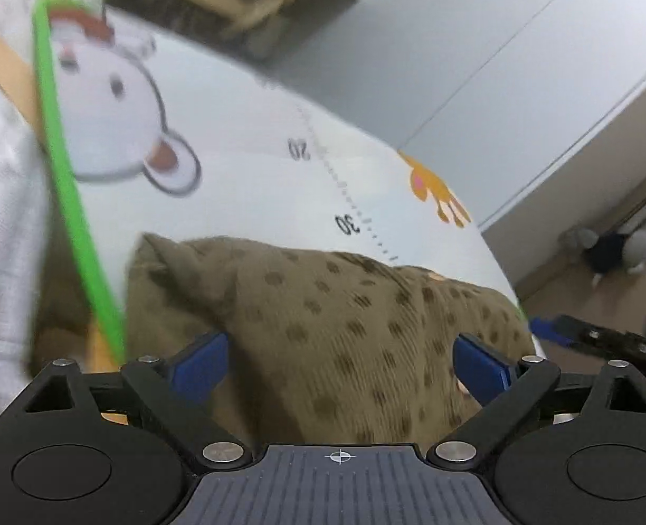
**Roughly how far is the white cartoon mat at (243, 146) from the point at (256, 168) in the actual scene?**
1.0 in

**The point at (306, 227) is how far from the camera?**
13.3 in

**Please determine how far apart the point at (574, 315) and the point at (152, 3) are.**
64.0 in

